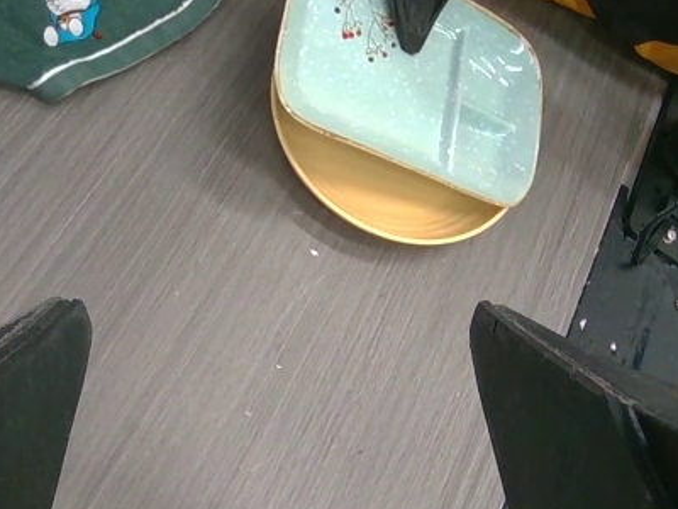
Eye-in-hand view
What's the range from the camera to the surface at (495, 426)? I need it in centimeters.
14 cm.
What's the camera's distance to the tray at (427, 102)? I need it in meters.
0.45 m.
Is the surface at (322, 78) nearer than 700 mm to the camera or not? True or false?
True.
